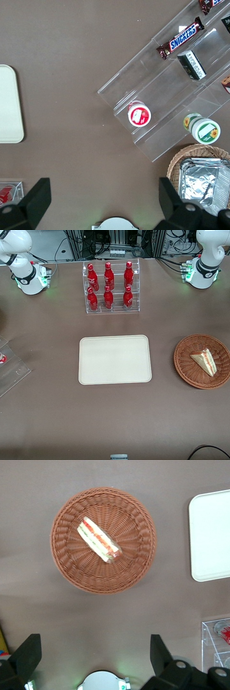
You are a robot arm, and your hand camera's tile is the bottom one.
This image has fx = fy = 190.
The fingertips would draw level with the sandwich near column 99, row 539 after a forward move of 327 mm.
